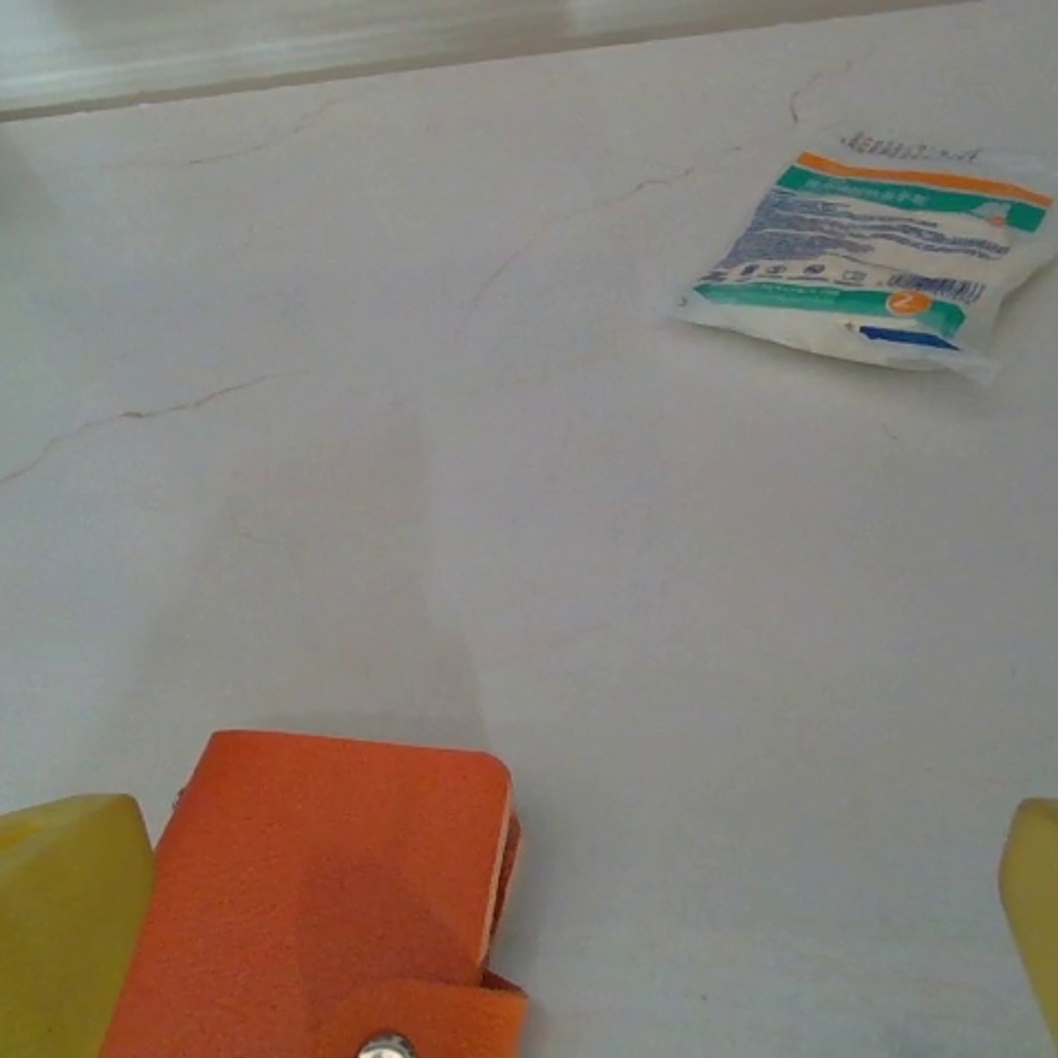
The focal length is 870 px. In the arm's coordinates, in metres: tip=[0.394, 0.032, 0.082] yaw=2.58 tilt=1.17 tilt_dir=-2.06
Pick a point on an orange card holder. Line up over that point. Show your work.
Orange card holder: at (336, 871)
Where the gripper would land: (642, 985)
Gap right in the picture ≈ -0.052 m
Gap up in the picture ≈ 0.017 m
Picture right, in the arm's axes = (cos(yaw), sin(yaw)) = (cos(2.58), sin(2.58)) = (-0.846, 0.533)
Picture up, in the arm's axes = (-sin(yaw), cos(yaw)) = (-0.533, -0.846)
Move = gap right · picture right + gap up · picture up = -0.052 · (-0.846, 0.533) + 0.017 · (-0.533, -0.846) = (0.035, -0.042) m
New position = tip + move = (0.394, 0.032) + (0.035, -0.042) = (0.429, -0.010) m
Length of the move = √(0.035² + (-0.042)²) = 0.055 m
Lined up before moving (within 0.02 m)? 0.055 ≥ 0.02, so no
